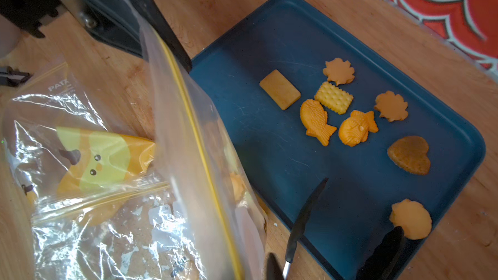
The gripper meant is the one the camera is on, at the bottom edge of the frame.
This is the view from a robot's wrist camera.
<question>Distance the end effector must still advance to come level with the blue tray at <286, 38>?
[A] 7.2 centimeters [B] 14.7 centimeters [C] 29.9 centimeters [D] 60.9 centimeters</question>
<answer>C</answer>
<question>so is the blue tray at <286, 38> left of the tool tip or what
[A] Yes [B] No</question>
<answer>B</answer>
